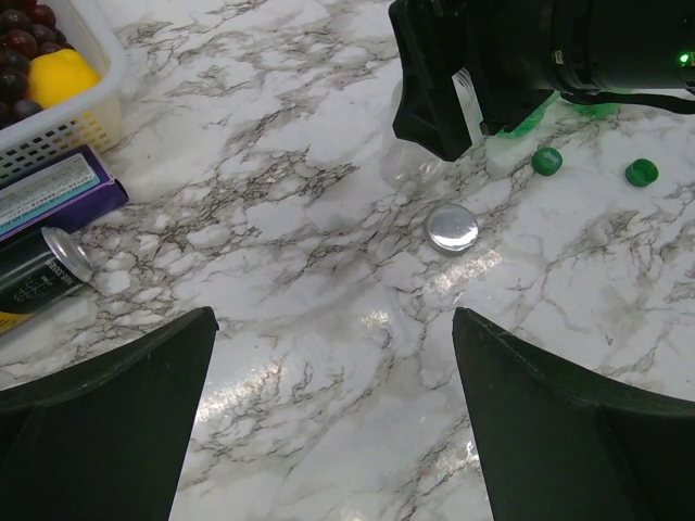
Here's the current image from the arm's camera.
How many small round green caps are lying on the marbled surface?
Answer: There are two small round green caps.
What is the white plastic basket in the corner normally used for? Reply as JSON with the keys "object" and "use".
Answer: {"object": "white plastic basket", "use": "holding or storing things such as fruit"}
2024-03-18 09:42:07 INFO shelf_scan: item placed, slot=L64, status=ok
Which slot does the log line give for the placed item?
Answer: The log line gives slot L64.
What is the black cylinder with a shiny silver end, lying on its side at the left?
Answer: A drink can
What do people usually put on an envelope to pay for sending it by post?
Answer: A postage stamp
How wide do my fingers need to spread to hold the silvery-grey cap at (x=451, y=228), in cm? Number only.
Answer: 5.3
